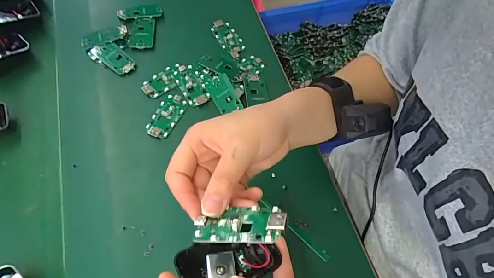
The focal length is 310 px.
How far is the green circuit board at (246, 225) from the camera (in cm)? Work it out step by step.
Edge pixels: (194, 224), (286, 224)
Actual size ≈ 6.3 cm
Apparent size = 286 - 194 = 92 px
Depth = focal length · actual size / apparent size = 310 · 6.3 / 92 = 21.2 cm
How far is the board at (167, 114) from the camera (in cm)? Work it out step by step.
Edge pixels: (180, 95), (153, 136)
Actual size ≈ 6.2 cm
Apparent size = √((180 - 153)² + (136 - 95)²) = 49 px
Depth = focal length · actual size / apparent size = 310 · 6.2 / 49 = 39.2 cm
